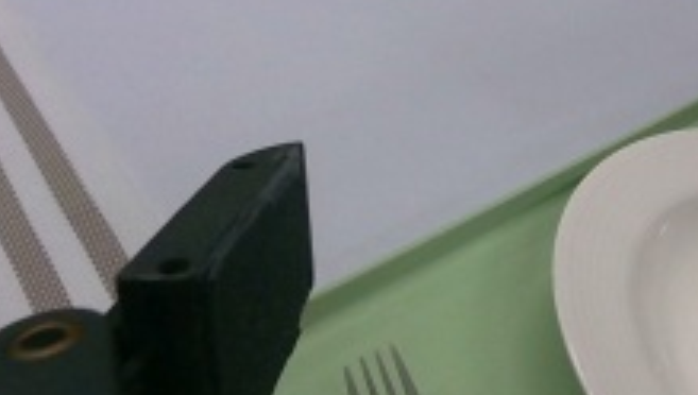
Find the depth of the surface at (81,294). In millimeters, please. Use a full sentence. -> The surface at (81,294) sits 269mm from the camera.
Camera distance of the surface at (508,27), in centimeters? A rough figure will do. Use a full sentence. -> In camera coordinates, the surface at (508,27) has a depth of 42cm.
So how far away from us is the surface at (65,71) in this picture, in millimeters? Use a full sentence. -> Relative to the camera, the surface at (65,71) sits at a depth of 365mm.
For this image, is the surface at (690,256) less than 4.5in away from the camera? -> no
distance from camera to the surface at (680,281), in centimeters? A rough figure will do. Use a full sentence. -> From the viewpoint of this photo, the surface at (680,281) is 25cm away.
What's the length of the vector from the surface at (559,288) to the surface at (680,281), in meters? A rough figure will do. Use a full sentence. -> Measured in 3D, the distance from the surface at (559,288) to the surface at (680,281) is 0.07m.
